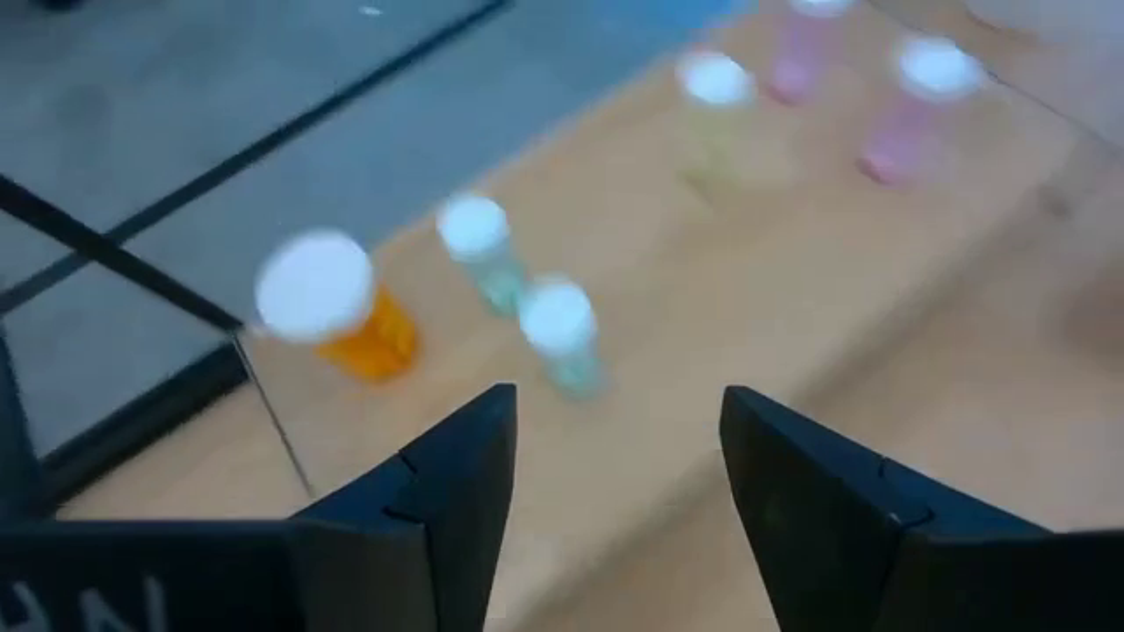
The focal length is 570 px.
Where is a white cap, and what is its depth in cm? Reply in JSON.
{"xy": [313, 292], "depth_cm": 21.8}
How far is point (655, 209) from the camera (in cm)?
29.2
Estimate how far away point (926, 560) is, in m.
0.053
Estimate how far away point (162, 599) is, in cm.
3.6
